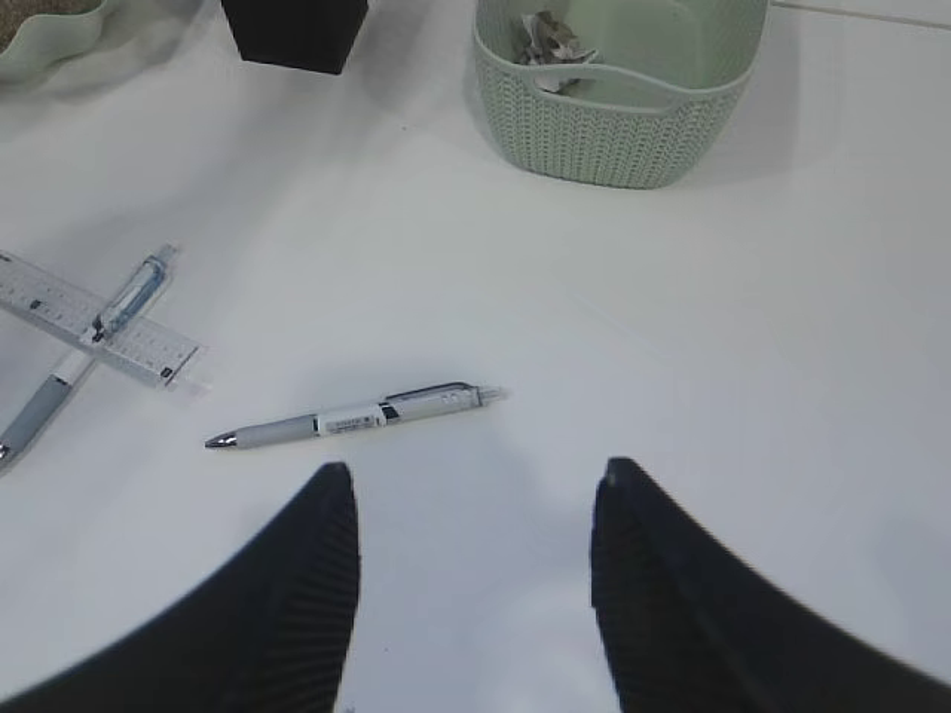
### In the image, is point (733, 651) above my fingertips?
no

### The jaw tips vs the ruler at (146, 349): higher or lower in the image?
lower

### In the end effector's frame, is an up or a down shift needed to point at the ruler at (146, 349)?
down

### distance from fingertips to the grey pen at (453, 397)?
25.0 cm

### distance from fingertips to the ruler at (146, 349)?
32.6 cm

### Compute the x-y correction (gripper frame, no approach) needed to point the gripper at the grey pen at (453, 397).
left by 0.5 cm, down by 11.2 cm

